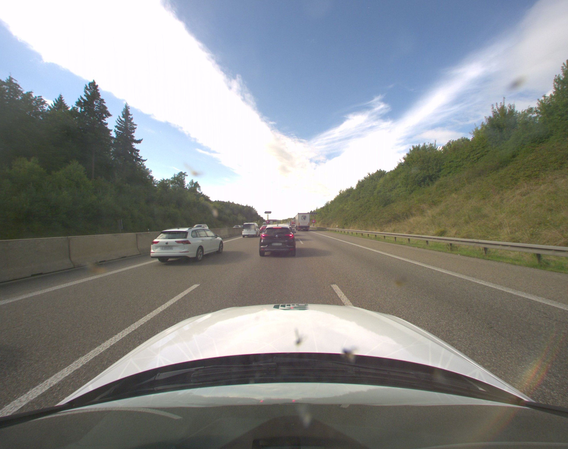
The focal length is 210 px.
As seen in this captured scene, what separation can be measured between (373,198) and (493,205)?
2750cm

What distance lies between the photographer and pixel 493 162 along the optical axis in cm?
2044

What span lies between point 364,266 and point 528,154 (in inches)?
926

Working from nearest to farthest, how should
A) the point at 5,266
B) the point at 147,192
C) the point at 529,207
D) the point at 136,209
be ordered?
the point at 5,266, the point at 529,207, the point at 136,209, the point at 147,192

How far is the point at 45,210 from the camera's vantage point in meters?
25.9

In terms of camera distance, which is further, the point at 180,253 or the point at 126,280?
the point at 180,253

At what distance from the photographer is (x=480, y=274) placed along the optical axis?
622 cm

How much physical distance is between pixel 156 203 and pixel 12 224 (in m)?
39.2

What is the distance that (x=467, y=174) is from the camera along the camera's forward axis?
25.2 metres

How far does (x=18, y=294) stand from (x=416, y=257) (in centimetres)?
1270

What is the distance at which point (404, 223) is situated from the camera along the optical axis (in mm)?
23890

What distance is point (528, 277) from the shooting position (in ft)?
18.9

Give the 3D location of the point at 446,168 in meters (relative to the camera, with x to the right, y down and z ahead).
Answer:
(22.41, -7.57, 30.06)

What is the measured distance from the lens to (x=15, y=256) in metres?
6.39

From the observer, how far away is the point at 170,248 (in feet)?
26.6

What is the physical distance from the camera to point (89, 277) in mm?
6491

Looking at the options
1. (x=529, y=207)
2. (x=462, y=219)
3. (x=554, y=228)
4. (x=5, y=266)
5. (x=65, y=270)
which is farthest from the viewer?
(x=462, y=219)

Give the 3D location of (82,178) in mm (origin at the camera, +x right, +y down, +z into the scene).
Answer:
(-35126, -7601, 36343)

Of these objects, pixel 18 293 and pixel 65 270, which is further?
pixel 65 270

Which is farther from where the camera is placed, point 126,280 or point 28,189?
point 28,189

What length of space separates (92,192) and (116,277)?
144ft

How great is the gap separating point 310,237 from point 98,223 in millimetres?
33612

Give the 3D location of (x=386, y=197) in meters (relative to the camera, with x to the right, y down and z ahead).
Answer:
(16.34, -4.17, 35.11)
